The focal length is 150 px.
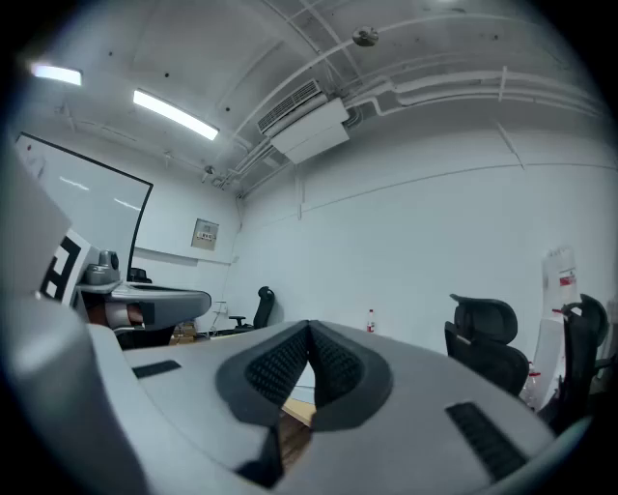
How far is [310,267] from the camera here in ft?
5.625

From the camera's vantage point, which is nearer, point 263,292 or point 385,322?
point 385,322

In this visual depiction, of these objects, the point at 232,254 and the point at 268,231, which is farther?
the point at 232,254

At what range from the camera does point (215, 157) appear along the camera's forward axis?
2158 millimetres

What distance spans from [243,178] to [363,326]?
3.308 meters

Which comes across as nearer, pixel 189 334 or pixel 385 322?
pixel 385 322

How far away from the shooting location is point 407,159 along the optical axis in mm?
1262

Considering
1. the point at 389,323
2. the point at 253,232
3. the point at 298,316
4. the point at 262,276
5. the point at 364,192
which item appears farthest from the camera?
the point at 253,232

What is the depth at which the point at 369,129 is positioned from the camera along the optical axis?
1.656 m

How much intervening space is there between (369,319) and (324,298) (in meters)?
0.519

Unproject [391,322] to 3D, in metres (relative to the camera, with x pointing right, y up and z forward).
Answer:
(0.685, -0.641, 1.074)

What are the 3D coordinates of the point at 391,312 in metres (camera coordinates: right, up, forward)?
(0.685, -0.559, 1.094)

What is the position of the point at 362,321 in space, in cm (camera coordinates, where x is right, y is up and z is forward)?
(47.3, -68.6, 122.4)

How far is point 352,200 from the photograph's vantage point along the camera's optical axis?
1570 mm

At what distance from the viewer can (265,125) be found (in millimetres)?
1449

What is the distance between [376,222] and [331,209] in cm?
58.0

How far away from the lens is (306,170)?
7.261 feet

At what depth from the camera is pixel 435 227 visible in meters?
1.014

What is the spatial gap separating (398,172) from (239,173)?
2.654m

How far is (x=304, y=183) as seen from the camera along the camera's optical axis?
7.075ft

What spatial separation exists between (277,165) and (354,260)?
2.245 m

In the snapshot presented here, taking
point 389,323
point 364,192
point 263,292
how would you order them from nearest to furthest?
1. point 389,323
2. point 364,192
3. point 263,292

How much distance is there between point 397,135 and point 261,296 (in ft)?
9.177
